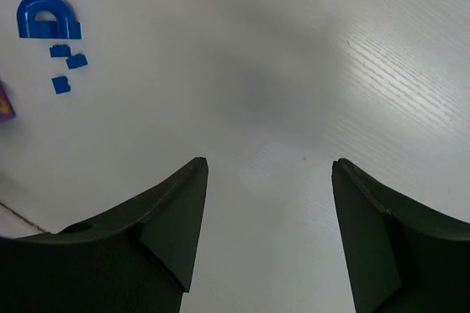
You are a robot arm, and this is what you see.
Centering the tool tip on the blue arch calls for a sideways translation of 185 millimeters left.
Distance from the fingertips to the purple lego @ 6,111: 320 millimeters.
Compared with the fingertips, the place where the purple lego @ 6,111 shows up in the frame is higher.
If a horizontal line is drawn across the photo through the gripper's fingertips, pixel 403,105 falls above it.
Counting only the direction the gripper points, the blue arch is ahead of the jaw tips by 176 millimeters.
